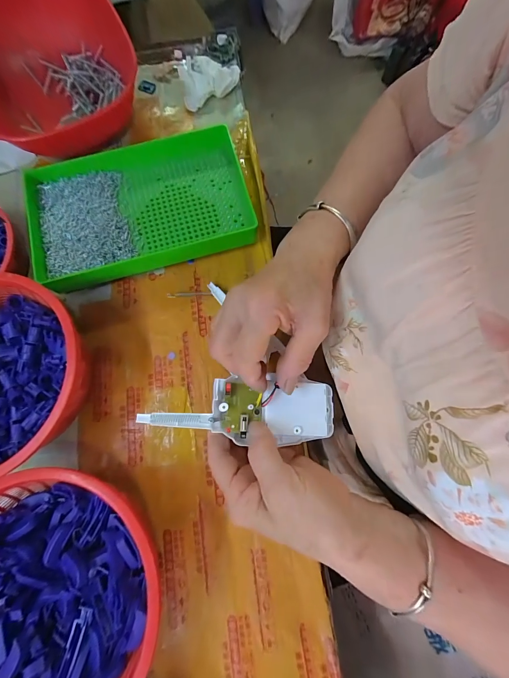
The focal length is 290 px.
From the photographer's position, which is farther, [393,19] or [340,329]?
[393,19]

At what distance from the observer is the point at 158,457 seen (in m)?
0.299

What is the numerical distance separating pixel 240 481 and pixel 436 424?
14.1 cm

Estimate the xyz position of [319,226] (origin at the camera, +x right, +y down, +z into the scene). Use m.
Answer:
(0.056, -0.097, 0.251)

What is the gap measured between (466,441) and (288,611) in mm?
234

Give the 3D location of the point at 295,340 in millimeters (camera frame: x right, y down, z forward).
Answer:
(32, 1, 228)

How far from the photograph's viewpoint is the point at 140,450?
0.985 ft

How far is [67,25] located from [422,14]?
153.5 cm

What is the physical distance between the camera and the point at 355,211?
0.867 ft

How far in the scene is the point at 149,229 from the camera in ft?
1.127

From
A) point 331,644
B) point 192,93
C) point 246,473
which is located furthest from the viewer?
point 192,93

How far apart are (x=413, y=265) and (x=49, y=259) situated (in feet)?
1.172

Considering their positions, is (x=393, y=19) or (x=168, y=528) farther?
(x=393, y=19)

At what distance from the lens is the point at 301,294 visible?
0.708ft

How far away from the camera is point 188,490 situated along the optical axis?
0.290 m

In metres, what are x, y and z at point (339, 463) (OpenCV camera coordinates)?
(0.086, 0.127, 0.296)

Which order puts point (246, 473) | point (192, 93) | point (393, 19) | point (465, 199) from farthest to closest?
point (393, 19)
point (192, 93)
point (246, 473)
point (465, 199)

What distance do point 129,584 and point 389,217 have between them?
1.103 feet

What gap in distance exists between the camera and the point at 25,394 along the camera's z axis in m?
0.270

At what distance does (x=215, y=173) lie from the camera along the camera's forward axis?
0.358m

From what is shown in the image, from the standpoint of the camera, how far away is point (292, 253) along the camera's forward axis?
0.785 feet

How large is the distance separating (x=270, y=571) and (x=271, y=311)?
0.246m

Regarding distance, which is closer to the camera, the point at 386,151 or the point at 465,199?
the point at 465,199
